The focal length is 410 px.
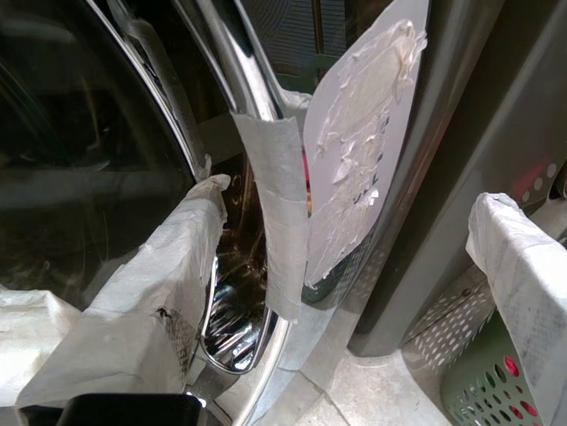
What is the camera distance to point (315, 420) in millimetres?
601

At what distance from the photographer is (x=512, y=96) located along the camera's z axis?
20.7 cm

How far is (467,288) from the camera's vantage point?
476mm

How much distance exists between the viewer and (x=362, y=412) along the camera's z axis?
0.597 m

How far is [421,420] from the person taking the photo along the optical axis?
58.7 centimetres

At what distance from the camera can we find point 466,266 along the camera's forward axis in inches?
17.27

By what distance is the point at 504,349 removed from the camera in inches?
14.36

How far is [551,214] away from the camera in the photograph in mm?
486
